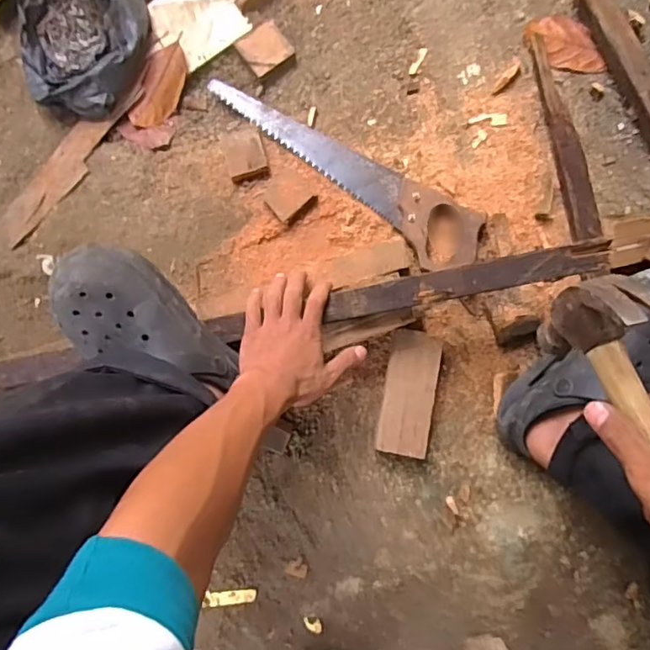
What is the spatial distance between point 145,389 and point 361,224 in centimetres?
35.6

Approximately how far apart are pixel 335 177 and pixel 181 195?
8.18 inches

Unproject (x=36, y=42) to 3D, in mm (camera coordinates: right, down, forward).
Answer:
(-389, -381, 733)

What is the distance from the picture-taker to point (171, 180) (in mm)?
739

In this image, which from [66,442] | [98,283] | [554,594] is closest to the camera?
[66,442]

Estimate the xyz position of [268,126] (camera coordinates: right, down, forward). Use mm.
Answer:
(-75, -262, 726)

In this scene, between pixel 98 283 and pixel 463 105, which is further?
pixel 463 105

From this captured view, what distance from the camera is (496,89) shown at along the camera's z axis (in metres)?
0.718

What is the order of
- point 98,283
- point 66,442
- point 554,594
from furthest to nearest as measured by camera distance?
1. point 554,594
2. point 98,283
3. point 66,442

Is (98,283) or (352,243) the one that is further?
(352,243)

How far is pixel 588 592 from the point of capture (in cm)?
70.9

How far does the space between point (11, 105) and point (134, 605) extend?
2.412ft

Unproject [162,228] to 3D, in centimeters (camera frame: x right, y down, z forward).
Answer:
(-21.6, -12.9, 73.8)

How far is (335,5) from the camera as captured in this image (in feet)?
2.430

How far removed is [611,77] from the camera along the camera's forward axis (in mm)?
709

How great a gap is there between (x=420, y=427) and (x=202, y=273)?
13.31 inches

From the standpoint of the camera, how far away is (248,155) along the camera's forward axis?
2.342 ft

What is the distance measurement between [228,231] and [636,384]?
1.686 feet

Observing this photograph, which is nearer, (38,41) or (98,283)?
(98,283)

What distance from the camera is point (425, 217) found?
27.63 inches

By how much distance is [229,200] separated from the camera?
2.414 feet

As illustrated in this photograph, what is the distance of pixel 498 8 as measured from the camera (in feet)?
2.366

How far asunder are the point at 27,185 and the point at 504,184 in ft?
2.076
